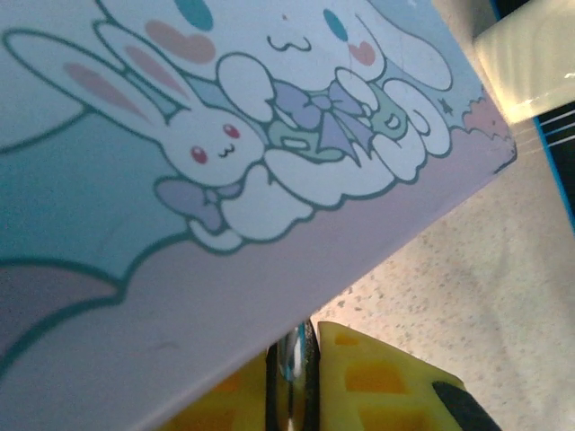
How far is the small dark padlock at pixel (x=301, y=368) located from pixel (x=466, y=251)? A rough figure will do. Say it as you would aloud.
nine inches
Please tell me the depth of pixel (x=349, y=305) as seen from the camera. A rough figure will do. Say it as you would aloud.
seven inches
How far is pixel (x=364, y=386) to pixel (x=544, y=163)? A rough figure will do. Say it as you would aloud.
twenty-one inches
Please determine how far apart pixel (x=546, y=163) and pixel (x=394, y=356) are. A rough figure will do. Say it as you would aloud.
twenty-one inches
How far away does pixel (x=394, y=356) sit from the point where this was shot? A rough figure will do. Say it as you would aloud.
three inches
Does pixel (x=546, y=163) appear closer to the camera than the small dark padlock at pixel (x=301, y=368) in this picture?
no
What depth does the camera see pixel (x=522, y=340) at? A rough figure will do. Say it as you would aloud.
eleven inches
